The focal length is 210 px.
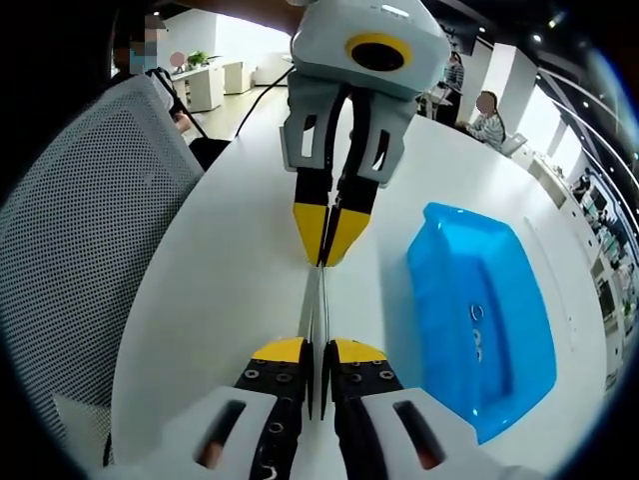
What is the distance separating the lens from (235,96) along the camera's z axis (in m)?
2.848

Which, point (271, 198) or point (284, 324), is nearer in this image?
point (284, 324)

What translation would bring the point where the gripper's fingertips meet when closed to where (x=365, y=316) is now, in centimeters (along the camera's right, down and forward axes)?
(2.7, -1.2, 1.4)

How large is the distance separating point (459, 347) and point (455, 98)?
2.495 metres

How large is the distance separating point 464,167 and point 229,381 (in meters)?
0.488

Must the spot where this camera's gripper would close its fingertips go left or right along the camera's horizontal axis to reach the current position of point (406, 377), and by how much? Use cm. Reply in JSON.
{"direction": "right", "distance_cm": 5.4}

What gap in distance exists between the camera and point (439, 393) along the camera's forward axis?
8.9 cm

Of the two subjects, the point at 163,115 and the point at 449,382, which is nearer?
the point at 449,382

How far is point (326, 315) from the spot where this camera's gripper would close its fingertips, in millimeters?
18

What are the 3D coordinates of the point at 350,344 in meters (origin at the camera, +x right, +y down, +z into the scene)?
(0.016, 0.052, 0.101)

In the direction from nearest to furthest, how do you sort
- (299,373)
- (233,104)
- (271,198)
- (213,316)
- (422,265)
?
(299,373)
(213,316)
(422,265)
(271,198)
(233,104)

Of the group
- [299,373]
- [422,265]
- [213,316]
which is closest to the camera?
[299,373]

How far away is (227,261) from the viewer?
0.499ft

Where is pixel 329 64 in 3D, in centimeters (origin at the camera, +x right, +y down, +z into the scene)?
(0.5, -8.9, 7.6)

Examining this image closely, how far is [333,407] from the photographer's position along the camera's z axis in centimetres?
10.0

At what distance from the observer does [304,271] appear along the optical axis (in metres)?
0.156

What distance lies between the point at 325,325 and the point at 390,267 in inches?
2.90

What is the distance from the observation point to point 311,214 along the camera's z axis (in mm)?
130

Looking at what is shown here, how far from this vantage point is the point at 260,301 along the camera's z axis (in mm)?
137

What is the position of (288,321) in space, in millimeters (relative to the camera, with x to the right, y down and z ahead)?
(-21, 50, 131)

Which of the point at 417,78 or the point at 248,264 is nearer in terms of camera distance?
the point at 417,78

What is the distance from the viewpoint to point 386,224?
0.652 ft

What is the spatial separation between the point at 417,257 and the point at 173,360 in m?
0.194

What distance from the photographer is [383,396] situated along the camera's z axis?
54mm

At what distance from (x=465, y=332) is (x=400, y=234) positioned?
12.1 cm

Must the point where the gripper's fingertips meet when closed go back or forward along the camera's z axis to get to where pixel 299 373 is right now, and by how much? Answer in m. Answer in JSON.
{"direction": "back", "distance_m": 0.052}

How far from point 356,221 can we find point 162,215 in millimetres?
196
